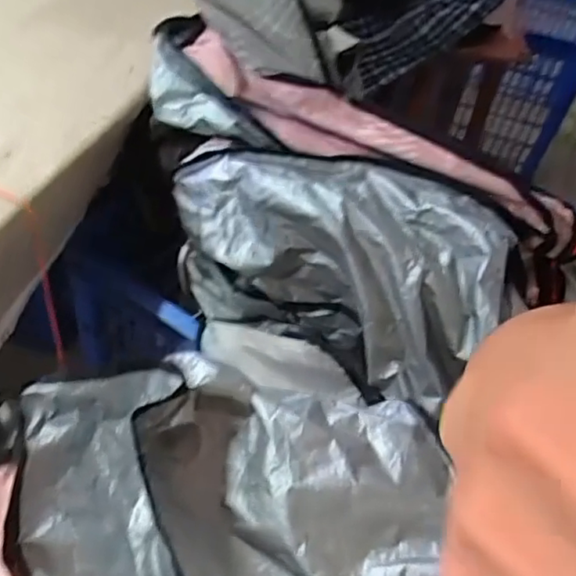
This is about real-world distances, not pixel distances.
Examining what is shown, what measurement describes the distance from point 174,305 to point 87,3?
0.549m

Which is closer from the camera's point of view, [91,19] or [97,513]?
[97,513]

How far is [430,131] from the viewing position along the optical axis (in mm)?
1966

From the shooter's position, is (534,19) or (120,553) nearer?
(120,553)

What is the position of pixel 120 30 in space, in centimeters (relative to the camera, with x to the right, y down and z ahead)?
(-25.1, -38.4, 91.0)

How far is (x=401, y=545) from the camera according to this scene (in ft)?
1.368

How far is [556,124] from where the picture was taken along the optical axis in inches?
76.89

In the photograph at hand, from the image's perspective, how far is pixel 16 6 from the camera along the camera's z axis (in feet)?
3.071

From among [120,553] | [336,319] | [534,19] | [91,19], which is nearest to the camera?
[120,553]

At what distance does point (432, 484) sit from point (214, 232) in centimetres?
33.8

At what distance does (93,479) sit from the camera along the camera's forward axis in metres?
0.410

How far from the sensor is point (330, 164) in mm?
658

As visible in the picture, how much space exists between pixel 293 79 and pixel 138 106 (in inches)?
7.73

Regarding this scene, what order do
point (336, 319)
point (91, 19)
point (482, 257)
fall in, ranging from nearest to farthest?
point (482, 257)
point (336, 319)
point (91, 19)

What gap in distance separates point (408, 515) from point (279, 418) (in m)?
0.107

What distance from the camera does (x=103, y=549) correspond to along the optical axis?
387 millimetres

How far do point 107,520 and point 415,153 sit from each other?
479mm

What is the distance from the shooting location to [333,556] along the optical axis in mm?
404

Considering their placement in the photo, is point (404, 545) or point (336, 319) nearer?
point (404, 545)

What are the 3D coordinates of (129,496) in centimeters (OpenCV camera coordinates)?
(-11.1, 14.7, 41.8)

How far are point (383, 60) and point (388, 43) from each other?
0.037 meters

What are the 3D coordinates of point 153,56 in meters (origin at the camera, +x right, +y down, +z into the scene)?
(-0.170, -0.290, 0.771)

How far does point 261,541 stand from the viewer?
0.419 metres
